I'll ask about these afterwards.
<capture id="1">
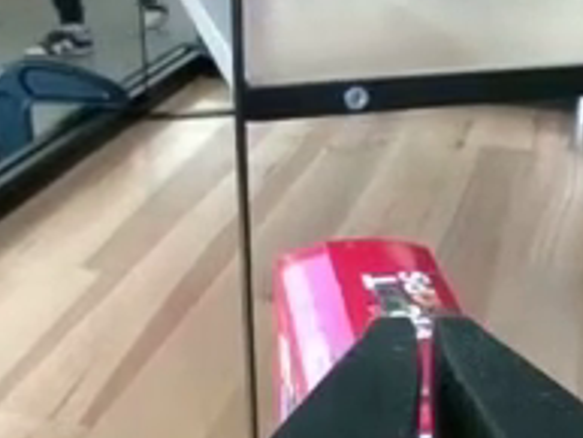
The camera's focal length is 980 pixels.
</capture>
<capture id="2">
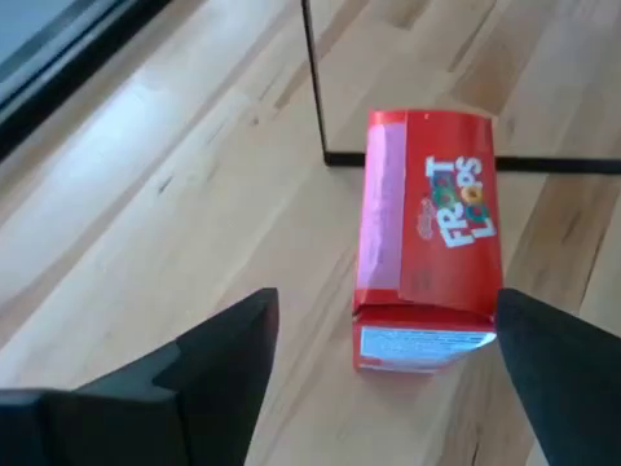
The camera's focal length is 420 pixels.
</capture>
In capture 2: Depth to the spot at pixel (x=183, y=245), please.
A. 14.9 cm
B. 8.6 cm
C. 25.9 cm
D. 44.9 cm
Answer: C. 25.9 cm
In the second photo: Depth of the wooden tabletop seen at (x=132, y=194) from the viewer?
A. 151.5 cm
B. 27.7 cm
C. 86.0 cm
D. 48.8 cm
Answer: B. 27.7 cm
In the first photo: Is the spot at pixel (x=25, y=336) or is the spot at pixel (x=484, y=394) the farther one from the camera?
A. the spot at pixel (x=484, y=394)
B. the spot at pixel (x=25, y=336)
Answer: B. the spot at pixel (x=25, y=336)
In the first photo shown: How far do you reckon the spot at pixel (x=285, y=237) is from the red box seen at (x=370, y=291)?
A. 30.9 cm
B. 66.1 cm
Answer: A. 30.9 cm
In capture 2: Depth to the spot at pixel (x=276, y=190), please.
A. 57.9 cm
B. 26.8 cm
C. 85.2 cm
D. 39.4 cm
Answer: B. 26.8 cm
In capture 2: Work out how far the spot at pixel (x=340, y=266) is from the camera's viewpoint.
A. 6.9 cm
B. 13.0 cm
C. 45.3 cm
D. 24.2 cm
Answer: D. 24.2 cm
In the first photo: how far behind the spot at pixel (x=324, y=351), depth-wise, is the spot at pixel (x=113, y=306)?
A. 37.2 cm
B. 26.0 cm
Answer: B. 26.0 cm
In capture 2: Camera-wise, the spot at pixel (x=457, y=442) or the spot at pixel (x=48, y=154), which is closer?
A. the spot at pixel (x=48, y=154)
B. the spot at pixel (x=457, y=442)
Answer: B. the spot at pixel (x=457, y=442)
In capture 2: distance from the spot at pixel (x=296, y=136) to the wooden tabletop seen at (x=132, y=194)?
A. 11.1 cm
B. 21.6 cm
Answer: A. 11.1 cm
